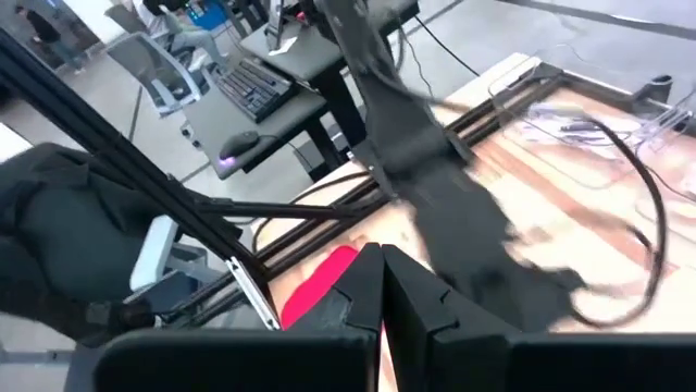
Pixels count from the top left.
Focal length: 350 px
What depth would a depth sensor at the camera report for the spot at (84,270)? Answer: 115.9 cm.
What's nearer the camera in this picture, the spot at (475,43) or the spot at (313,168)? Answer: The spot at (313,168).
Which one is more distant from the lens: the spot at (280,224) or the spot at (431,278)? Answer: The spot at (280,224).
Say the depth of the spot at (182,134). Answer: 322.3 cm.
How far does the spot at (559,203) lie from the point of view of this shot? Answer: 56.9 cm.
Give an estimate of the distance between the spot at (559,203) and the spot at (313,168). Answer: 155.4 cm.
